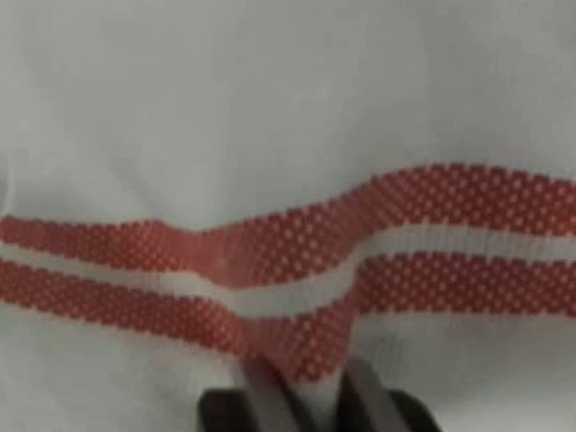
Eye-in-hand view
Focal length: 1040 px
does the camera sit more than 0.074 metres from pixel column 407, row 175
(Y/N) Y
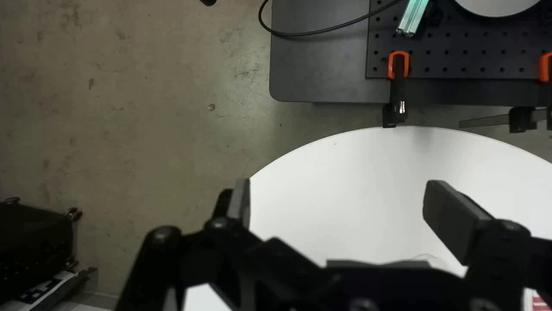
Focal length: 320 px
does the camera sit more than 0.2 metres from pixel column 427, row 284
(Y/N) N
